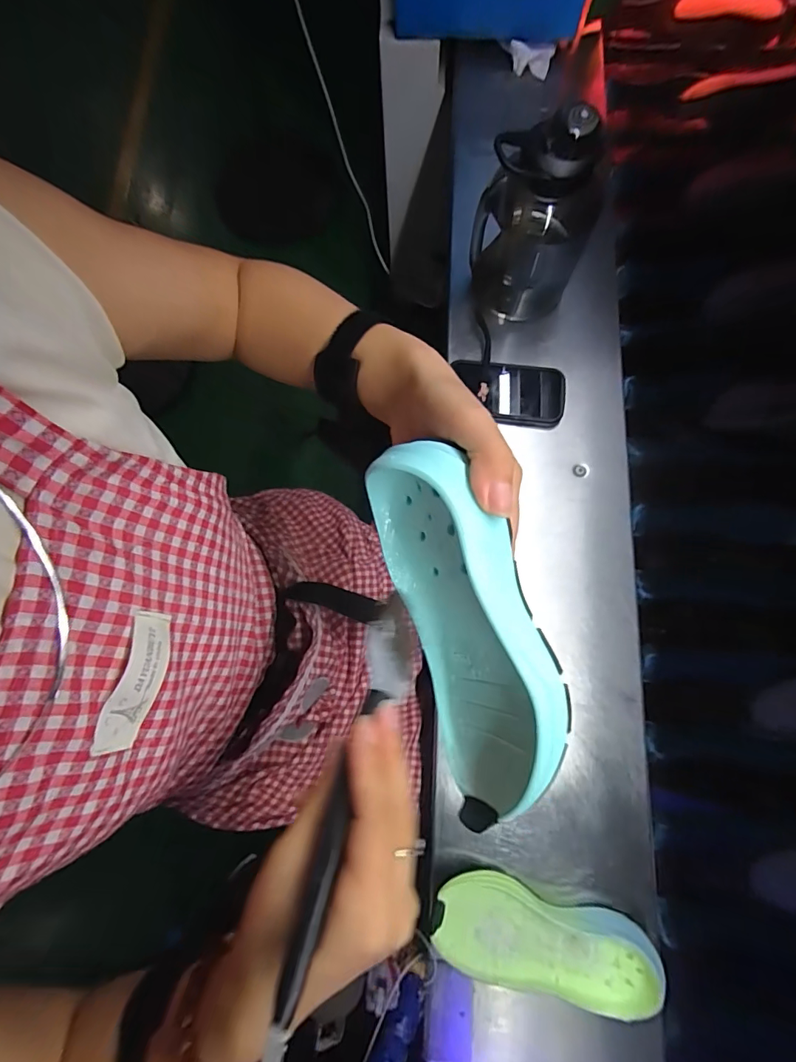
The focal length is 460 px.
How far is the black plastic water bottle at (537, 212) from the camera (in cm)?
54.3
